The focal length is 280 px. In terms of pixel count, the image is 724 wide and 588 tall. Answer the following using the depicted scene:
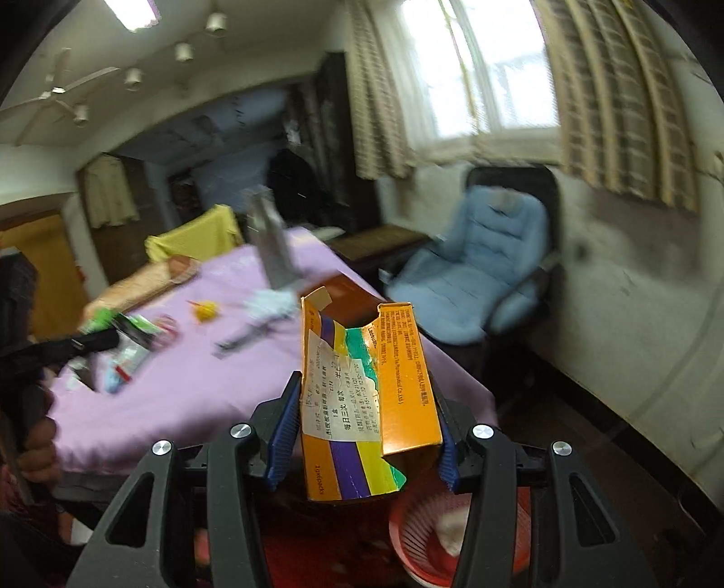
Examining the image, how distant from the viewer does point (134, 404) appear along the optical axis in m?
0.29

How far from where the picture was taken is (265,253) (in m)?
0.51

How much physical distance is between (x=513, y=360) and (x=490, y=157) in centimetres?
89.8

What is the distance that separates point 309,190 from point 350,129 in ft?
3.20

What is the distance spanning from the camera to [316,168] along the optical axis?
2.44m

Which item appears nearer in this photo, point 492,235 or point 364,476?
point 364,476

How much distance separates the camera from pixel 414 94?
3.702 feet

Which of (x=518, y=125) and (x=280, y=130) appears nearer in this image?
(x=518, y=125)

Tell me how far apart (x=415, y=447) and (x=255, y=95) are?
405.2 centimetres

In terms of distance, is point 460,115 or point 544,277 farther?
point 460,115

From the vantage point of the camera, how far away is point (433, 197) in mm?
1359

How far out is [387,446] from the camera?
0.08 metres

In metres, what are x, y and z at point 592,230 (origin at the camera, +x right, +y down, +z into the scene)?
(0.688, -0.231, 0.603)

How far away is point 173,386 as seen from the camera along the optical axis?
0.31 m

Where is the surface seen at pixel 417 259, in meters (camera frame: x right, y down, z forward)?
(0.219, -0.193, 1.107)

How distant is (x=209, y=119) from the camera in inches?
108.42

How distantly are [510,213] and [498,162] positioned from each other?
24.1 cm

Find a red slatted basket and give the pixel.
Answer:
[407, 543]

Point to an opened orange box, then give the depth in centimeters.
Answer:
[362, 407], 12.0 centimeters
